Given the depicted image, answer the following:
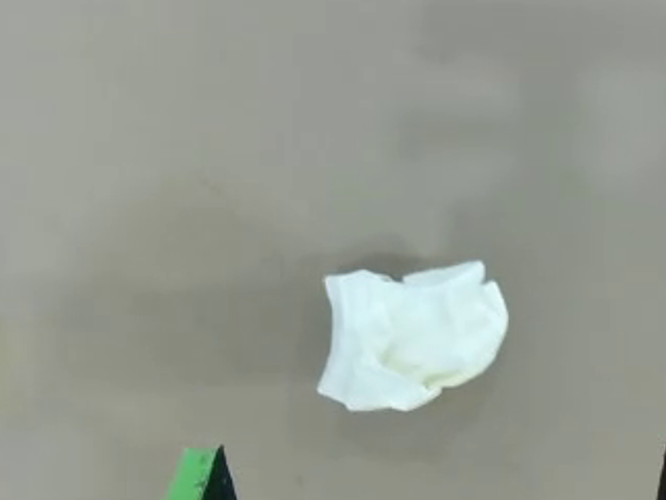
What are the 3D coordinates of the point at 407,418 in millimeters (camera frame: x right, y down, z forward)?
(24, 55, 243)

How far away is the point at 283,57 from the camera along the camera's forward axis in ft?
0.773

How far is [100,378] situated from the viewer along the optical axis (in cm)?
26.7

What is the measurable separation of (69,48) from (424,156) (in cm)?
13.2

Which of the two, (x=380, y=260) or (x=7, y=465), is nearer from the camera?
(x=380, y=260)

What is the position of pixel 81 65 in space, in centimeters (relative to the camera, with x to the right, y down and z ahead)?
(-9.0, -6.4, 25.2)

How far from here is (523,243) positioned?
22.7cm

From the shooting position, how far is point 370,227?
0.778 ft

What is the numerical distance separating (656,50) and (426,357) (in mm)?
116

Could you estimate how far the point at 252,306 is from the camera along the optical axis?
0.819ft

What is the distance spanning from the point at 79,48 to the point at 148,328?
10.0cm

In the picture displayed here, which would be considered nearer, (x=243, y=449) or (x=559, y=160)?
(x=559, y=160)

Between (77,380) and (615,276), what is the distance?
0.193 metres

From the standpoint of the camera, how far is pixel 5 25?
0.844 ft

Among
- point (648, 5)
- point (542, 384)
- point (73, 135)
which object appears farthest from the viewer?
point (73, 135)

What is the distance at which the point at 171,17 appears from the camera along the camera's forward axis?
242 mm

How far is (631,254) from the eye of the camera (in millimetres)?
220

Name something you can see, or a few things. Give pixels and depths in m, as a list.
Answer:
- ball (415, 337): 0.210 m
